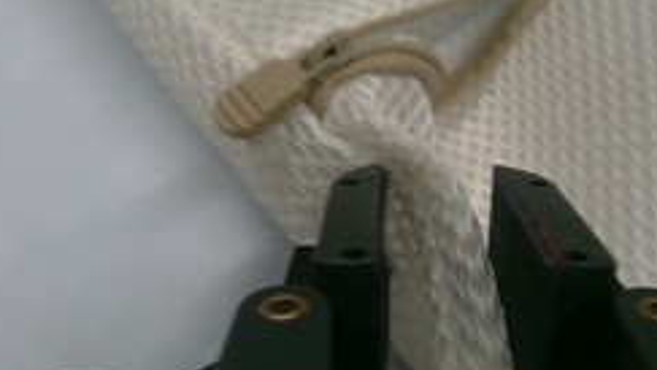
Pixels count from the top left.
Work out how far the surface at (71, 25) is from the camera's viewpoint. 152 millimeters.
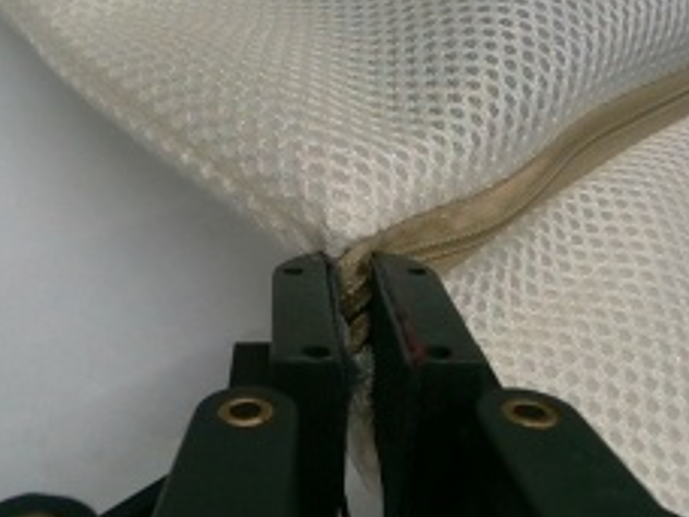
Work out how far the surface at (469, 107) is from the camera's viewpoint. 140 millimeters.
